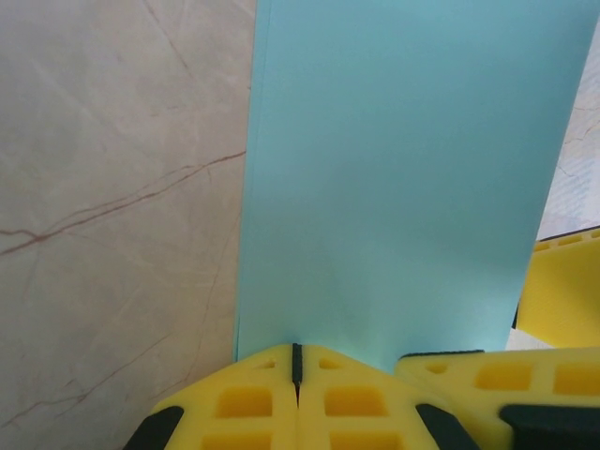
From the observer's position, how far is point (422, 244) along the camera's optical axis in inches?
4.71

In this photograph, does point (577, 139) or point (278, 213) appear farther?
point (577, 139)

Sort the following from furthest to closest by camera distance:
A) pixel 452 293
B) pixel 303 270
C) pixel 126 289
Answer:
pixel 452 293 → pixel 303 270 → pixel 126 289

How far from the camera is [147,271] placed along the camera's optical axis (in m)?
0.065

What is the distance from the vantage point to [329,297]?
96 mm

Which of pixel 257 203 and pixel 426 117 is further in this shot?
pixel 426 117

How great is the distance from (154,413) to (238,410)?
0.056 ft

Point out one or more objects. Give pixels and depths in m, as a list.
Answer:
- cyan sheet (403, 169): 0.101 m

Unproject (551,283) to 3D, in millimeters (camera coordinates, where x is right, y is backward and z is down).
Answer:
(97, -138, 22)

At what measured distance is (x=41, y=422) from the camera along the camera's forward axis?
0.195ft

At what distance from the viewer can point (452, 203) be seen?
0.415 feet

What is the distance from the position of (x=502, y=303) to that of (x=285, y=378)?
123 millimetres

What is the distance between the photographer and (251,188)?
0.074 m

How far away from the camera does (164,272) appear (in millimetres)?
67

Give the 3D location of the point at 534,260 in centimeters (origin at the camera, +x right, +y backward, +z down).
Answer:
(9.3, -14.1, 1.3)

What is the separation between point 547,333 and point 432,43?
4.66 inches

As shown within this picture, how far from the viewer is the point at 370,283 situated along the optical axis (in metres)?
0.106
